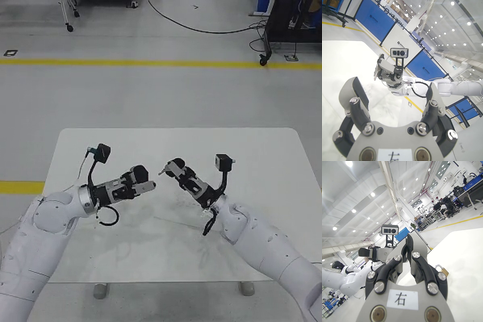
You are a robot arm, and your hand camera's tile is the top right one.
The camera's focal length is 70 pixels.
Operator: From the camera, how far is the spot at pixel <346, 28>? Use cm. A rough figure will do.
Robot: About 184cm.
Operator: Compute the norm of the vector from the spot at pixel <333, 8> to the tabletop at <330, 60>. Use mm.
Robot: Estimated: 2869mm.
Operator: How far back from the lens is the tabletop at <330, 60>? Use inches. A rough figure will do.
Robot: About 12in.
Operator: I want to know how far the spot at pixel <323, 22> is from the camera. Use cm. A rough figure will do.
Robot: The depth is 128cm.
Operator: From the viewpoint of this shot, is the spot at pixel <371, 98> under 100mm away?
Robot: no
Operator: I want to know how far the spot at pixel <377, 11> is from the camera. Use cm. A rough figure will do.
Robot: 249cm, roughly.
